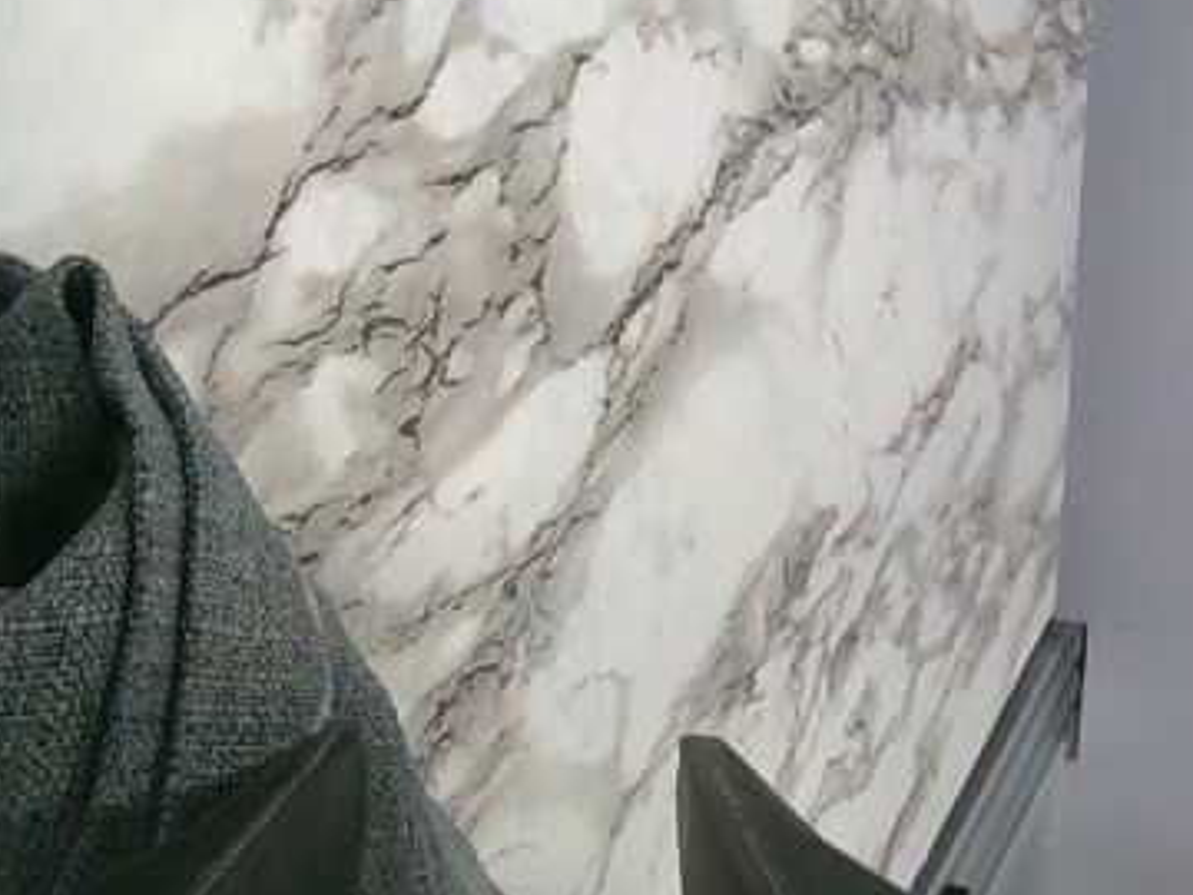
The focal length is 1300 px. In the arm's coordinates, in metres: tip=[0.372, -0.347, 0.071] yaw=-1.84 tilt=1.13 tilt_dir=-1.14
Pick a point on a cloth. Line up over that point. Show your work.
Cloth: pixel (1, 624)
Going straight down, the gripper lands at: (362, 728)
Error right in the image ≈ -0.047 m
Error up in the image ≈ 0.024 m
Image right, in the arm's axes = (cos(yaw), sin(yaw)) = (cos(-1.84), sin(-1.84)) = (-0.266, -0.964)
Image up, in the arm's axes = (-sin(yaw), cos(yaw)) = (0.964, -0.266)
Move = error right × image right + error up × image up = -0.047 × (-0.266, -0.964) + 0.024 × (0.964, -0.266) = (0.036, 0.039) m
Target = tip + move = (0.372, -0.347) + (0.036, 0.039) = (0.408, -0.308) m
Distance to move = √(0.036² + 0.039²) = 0.053 m
Already lined up (within 0.02 m)? 0.053 ≥ 0.02, so no
